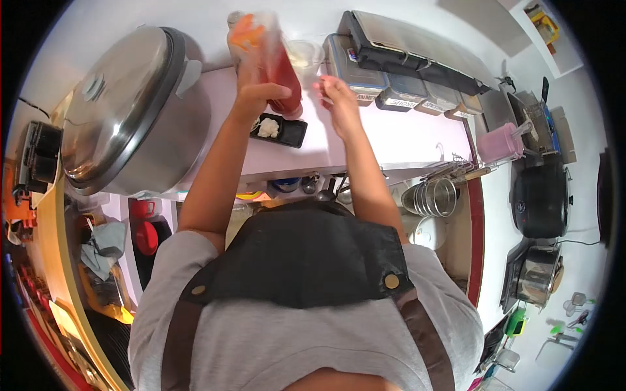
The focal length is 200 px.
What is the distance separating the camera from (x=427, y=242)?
0.927 meters

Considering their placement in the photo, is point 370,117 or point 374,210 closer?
point 374,210

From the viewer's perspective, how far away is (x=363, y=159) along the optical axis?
0.332 m

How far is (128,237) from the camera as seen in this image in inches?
17.57

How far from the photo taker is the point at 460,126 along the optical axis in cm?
53.2

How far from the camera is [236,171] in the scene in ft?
0.939

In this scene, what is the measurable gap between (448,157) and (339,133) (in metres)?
0.419

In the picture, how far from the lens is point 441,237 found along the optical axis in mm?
945

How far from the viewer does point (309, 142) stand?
1.552ft

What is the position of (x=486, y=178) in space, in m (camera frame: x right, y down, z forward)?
(0.624, -0.067, 0.484)

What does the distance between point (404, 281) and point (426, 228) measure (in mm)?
956

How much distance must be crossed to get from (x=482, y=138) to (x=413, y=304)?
735 millimetres

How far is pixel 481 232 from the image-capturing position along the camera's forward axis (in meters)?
0.503

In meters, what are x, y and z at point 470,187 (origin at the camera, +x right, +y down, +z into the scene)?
(0.604, -0.036, 0.557)

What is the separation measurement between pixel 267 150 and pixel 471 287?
86.2cm

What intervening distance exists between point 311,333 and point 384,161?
19.85 inches

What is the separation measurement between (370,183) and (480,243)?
0.580m

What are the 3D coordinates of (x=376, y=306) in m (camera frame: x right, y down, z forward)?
(0.065, 0.103, 0.161)

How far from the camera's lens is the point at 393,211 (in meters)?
0.335
